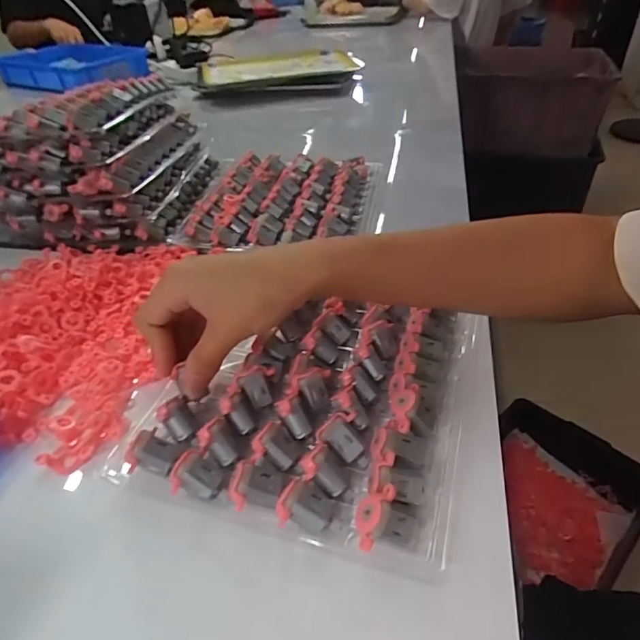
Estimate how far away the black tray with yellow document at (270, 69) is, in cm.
101.6
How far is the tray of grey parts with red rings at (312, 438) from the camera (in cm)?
32.3
